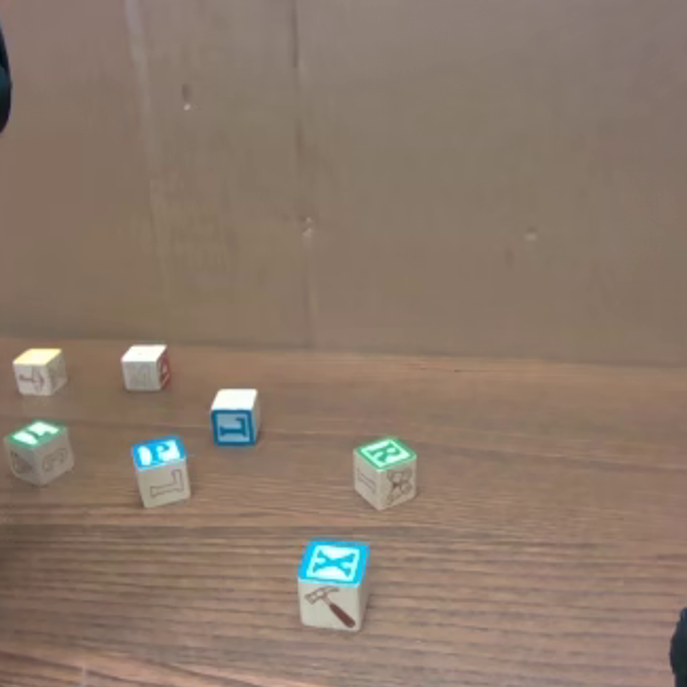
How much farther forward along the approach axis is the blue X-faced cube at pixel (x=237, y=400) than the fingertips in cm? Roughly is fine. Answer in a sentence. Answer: Along the tool axis, the blue X-faced cube at pixel (x=237, y=400) sits beyond the tool tip by 37 cm.
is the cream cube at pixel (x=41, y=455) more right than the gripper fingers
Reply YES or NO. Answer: NO
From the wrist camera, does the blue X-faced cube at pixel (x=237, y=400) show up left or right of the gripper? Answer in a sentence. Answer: The blue X-faced cube at pixel (x=237, y=400) lies to the gripper's left.
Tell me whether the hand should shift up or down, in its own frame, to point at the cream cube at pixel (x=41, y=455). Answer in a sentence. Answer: To aim directly at the cream cube at pixel (x=41, y=455), the end effector must shift, in its own frame, down.
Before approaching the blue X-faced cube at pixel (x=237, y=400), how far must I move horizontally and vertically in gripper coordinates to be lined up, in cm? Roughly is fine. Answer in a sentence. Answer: To center the blue X-faced cube at pixel (x=237, y=400) on the tool axis, the gripper moves 8 cm left and 15 cm down.
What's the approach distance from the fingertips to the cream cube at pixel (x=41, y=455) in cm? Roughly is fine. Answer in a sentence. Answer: The along-axis distance from the fingertips to the cream cube at pixel (x=41, y=455) works out to 32 cm.
